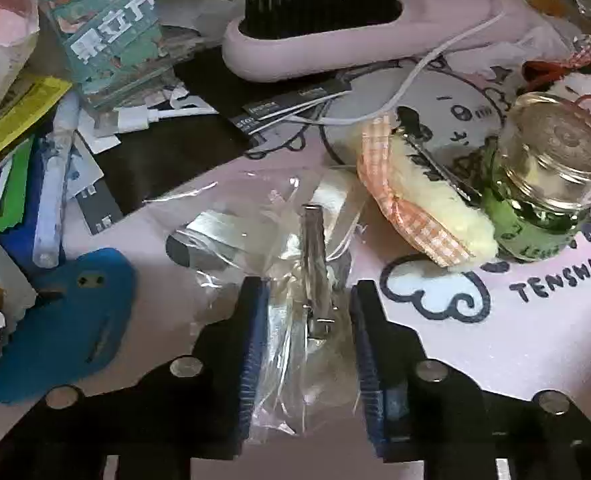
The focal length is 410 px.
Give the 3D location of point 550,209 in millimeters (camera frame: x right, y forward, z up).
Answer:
(83, 115, 7)

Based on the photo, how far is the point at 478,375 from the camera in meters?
0.118

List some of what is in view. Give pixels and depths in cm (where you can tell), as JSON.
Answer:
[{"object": "clear bottle", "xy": [102, 13]}, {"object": "green glass jar", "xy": [544, 173]}, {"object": "pink hairbrush", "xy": [336, 33], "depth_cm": 17.3}, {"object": "clear plastic bag", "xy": [303, 254]}, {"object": "pink mat", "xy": [571, 367], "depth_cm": 11.6}]

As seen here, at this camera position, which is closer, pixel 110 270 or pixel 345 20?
pixel 110 270

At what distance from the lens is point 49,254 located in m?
0.130

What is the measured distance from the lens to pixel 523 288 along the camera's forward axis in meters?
0.134

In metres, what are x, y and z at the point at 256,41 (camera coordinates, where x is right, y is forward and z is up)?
(-0.018, 0.169, 0.088)

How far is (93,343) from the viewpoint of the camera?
0.399 ft

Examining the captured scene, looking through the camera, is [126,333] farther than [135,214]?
No

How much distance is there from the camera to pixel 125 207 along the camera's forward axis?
15.1 cm

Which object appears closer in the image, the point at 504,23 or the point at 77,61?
the point at 77,61

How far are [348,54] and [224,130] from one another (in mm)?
70

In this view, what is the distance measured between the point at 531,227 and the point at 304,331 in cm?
8.3

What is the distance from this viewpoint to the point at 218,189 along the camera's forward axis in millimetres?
157

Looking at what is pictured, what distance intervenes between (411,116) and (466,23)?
75mm

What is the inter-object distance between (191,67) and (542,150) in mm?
170

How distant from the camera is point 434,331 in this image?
127 mm

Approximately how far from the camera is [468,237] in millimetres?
120
